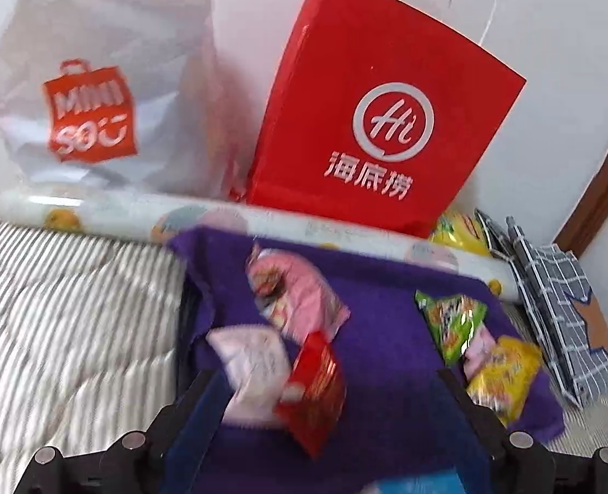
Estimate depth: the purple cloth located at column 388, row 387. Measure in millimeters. About 237 mm
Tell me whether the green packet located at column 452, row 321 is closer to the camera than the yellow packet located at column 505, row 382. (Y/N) N
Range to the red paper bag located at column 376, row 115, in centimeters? About 30.2 cm
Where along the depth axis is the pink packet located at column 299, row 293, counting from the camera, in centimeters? About 22.5 cm
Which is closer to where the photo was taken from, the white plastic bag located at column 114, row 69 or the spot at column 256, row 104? The white plastic bag located at column 114, row 69
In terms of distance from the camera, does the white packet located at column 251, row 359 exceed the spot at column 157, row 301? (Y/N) N
